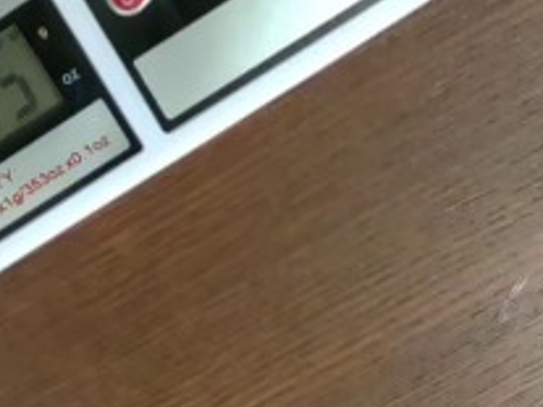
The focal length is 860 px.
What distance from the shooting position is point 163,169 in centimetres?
19.9

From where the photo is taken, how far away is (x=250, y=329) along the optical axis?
0.700 feet

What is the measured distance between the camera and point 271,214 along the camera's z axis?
208 millimetres

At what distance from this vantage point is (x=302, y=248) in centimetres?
21.2

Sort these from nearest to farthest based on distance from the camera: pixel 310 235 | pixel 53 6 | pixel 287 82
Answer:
pixel 53 6 → pixel 287 82 → pixel 310 235

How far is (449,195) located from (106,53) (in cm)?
9.3

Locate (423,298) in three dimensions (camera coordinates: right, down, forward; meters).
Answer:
(0.036, 0.024, 0.222)

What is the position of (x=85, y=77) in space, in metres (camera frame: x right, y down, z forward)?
(-0.039, -0.026, 0.174)

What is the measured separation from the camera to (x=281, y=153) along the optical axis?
0.206 m

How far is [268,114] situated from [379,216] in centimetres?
3.8

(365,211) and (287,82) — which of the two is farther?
(365,211)

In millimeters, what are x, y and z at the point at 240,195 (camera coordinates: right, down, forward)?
(-8, -2, 206)

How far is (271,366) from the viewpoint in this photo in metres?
0.217

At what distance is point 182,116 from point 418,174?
64mm

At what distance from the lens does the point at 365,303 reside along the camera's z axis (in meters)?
0.219

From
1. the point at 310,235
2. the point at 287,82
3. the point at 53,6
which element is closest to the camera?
the point at 53,6

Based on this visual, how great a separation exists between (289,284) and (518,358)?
0.064 metres

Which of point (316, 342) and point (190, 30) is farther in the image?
point (316, 342)

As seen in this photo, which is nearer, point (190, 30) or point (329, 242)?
point (190, 30)

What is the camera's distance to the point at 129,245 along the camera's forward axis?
20.1 cm

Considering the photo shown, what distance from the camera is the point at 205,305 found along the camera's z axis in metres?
0.209

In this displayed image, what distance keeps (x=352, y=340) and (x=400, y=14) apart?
8.0 centimetres

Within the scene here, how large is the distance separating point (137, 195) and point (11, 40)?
4.9 centimetres
